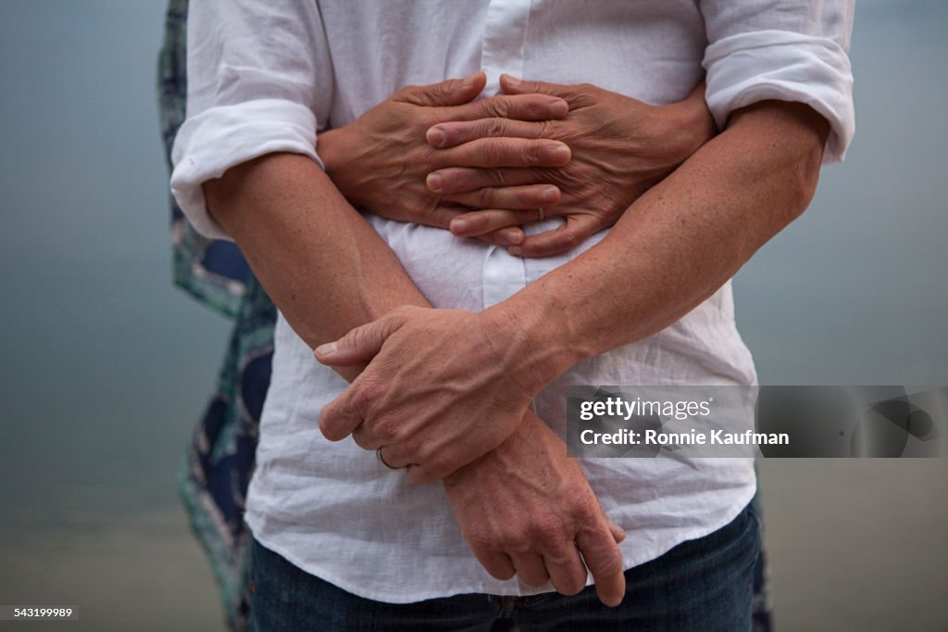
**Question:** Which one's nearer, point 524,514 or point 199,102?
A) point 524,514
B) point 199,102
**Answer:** A

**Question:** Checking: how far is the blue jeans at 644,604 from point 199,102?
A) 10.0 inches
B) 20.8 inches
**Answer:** B

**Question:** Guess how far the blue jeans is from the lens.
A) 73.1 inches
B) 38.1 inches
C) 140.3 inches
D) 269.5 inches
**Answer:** B

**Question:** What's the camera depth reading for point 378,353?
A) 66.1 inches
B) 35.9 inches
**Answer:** B

